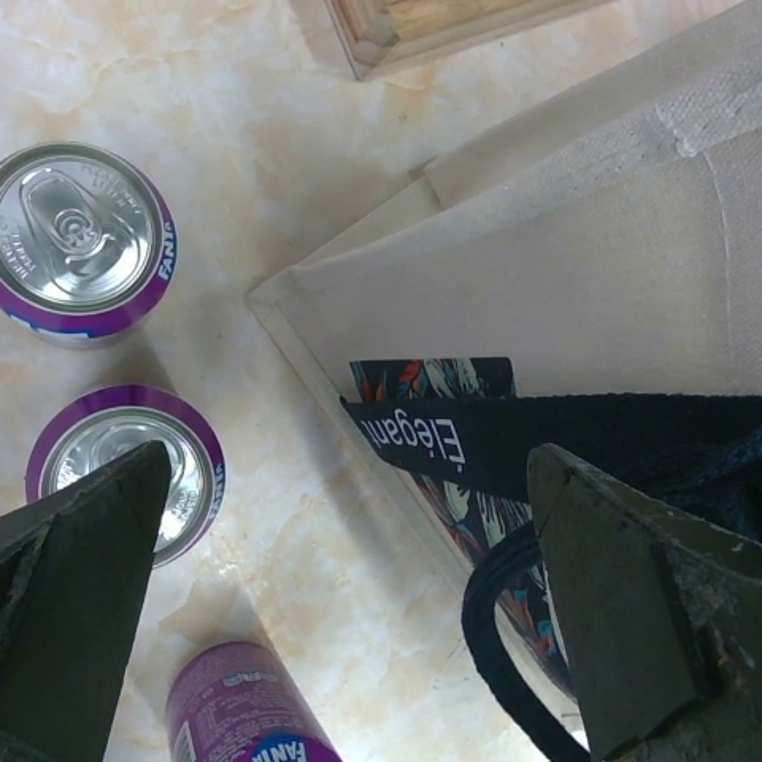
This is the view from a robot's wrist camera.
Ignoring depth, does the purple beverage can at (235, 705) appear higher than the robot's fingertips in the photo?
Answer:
No
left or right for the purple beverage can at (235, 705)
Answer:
Left
